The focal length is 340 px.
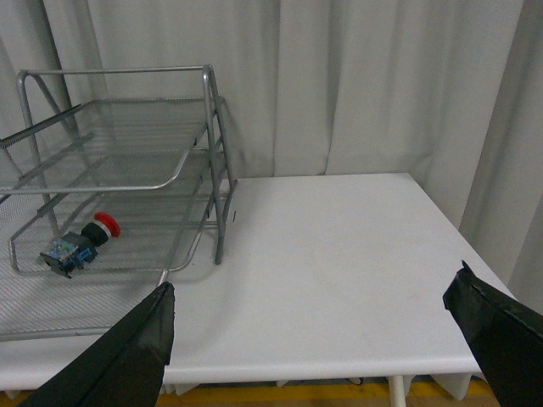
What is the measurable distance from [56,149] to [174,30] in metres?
0.29

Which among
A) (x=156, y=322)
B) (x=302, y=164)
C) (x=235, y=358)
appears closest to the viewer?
(x=156, y=322)

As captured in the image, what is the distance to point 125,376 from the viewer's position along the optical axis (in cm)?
7.3

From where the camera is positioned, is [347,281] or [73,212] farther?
[73,212]

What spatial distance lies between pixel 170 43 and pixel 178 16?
4.7 centimetres

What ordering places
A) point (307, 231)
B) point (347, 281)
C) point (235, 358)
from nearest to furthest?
point (235, 358), point (347, 281), point (307, 231)

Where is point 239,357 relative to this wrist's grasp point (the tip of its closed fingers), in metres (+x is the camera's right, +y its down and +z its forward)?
(-0.043, 0.143, 0.271)

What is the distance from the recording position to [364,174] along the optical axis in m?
0.74

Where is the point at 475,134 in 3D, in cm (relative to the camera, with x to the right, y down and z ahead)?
(38.0, -13.7, 62.5)

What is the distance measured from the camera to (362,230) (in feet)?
1.87

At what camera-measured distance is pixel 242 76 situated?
62.1cm

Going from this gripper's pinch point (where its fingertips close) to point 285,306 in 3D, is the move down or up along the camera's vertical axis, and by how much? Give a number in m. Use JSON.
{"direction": "down", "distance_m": 0.104}

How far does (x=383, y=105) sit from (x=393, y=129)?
0.06 m

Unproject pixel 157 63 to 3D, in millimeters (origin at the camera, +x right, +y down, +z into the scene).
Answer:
(-206, -261, 606)

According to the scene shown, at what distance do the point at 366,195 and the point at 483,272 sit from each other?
0.25 metres

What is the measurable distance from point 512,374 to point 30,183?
0.54 metres

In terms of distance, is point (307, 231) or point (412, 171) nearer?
point (307, 231)

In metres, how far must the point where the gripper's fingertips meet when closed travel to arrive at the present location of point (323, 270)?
0.40

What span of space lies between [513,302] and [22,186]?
0.52 m

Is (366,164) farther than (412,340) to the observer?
Yes

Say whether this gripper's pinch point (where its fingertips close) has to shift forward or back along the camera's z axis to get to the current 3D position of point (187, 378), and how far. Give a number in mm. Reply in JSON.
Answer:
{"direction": "forward", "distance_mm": 257}

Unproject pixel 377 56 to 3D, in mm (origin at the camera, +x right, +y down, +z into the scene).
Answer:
(192, -274, 608)

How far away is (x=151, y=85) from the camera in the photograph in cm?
62.4

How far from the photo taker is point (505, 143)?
26.13 inches

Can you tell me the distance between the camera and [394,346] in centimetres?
37.7

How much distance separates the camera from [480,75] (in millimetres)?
586

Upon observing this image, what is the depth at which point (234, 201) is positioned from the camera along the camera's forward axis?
65.3 cm
